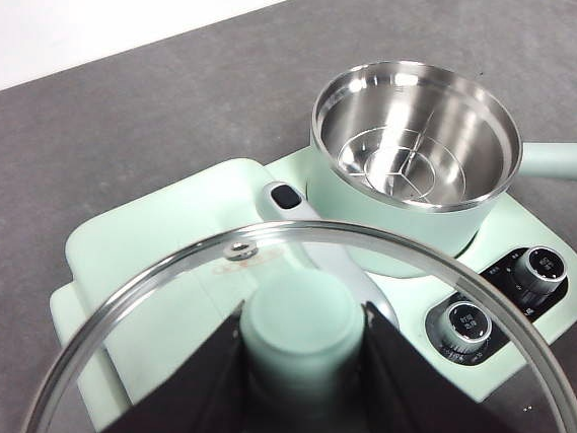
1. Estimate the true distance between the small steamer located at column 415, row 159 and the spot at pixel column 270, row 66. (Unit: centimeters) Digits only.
28.6
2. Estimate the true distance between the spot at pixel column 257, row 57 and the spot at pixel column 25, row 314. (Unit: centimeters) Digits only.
41.2
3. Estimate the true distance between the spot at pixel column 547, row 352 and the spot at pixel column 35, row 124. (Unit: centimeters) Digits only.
55.5
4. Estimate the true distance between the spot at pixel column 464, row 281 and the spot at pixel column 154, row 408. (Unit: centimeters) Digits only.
12.8
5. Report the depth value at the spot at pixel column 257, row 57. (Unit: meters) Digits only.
0.621
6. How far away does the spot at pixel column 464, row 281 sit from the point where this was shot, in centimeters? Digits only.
17.1
